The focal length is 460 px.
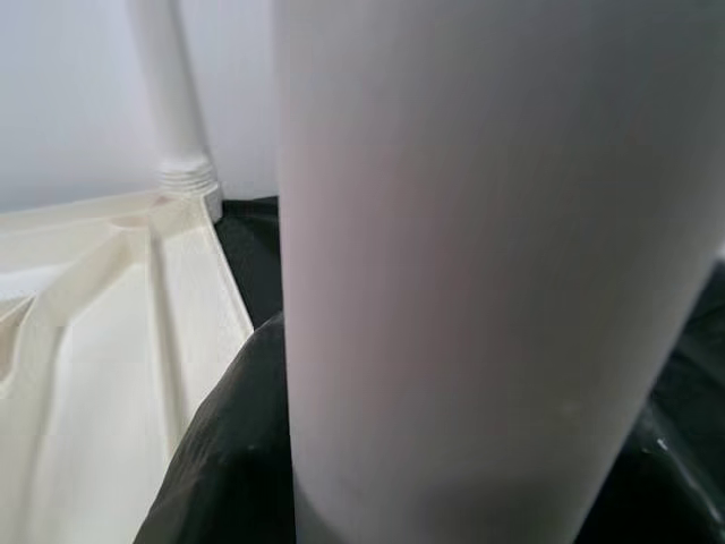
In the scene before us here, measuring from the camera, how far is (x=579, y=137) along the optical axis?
0.043 meters

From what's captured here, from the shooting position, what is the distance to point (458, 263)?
4.8 centimetres

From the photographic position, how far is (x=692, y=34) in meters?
0.042

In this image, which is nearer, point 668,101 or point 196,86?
point 668,101

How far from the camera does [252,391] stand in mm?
61

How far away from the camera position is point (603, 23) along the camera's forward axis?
0.040m

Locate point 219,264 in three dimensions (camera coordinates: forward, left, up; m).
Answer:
(0.343, 0.105, 0.001)

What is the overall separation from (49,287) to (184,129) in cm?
15.5

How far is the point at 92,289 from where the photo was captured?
317 mm

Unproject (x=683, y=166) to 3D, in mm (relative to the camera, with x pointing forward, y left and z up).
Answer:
(46, -32, 10)

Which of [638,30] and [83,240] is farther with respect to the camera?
[83,240]

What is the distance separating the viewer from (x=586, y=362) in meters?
0.054

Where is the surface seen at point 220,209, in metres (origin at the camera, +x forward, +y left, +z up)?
(0.412, 0.125, 0.051)

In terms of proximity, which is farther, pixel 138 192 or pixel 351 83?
pixel 138 192

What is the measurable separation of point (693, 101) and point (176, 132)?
0.386 metres

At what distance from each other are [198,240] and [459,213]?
356 mm

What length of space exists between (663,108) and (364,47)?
2.9 centimetres

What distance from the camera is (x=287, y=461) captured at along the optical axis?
0.058m

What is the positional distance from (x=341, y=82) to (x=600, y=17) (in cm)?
2.4

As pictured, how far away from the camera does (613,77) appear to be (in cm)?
4.2

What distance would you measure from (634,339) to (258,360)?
0.158 ft
